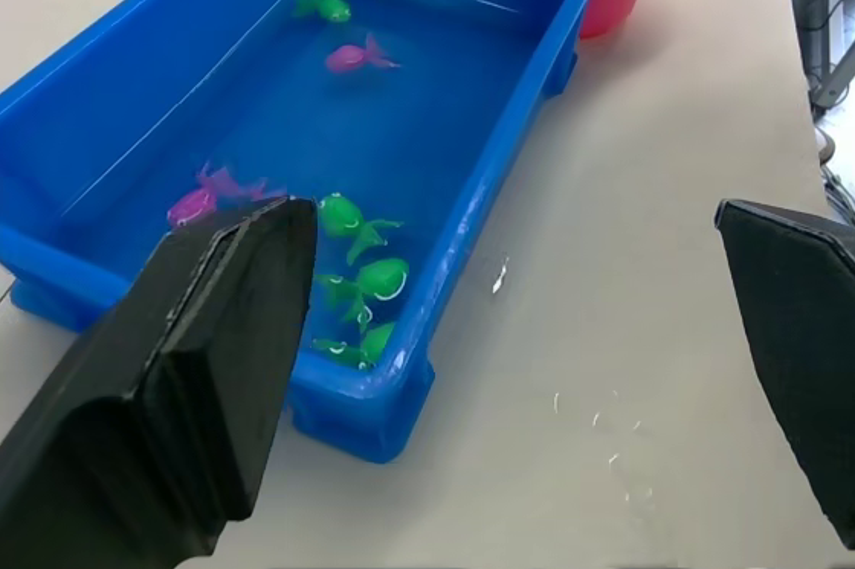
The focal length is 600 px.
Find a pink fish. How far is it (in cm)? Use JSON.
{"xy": [348, 58], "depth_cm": 34.2}
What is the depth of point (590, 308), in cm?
28.9
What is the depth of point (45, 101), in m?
0.239
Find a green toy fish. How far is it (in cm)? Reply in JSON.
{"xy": [341, 220], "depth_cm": 27.7}
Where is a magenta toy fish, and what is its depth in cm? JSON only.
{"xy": [229, 188], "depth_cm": 28.5}
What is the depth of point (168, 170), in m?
0.289
